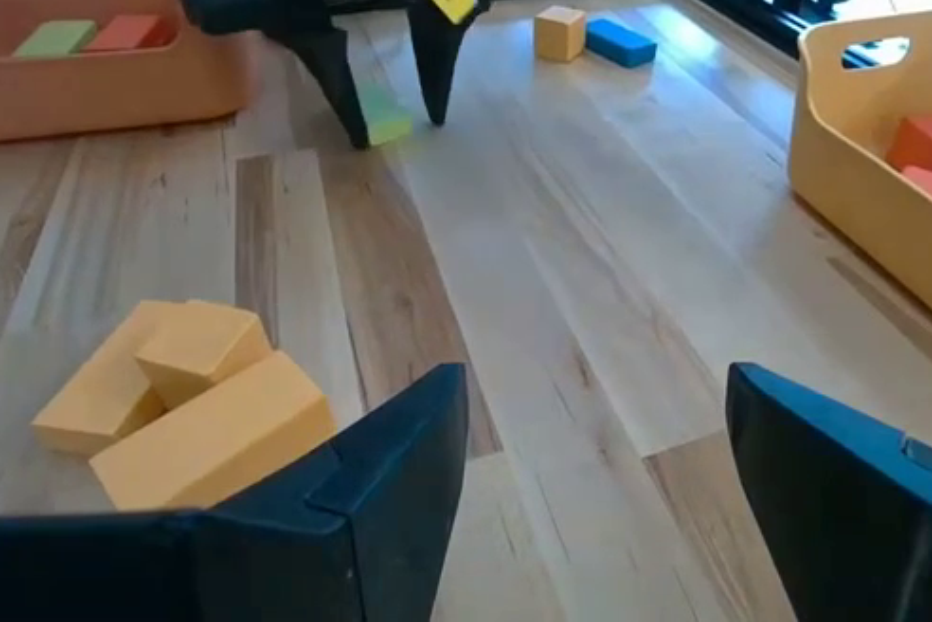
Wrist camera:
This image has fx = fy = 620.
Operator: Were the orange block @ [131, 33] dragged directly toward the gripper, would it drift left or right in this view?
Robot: right
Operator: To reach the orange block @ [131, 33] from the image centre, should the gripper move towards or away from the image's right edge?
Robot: away from
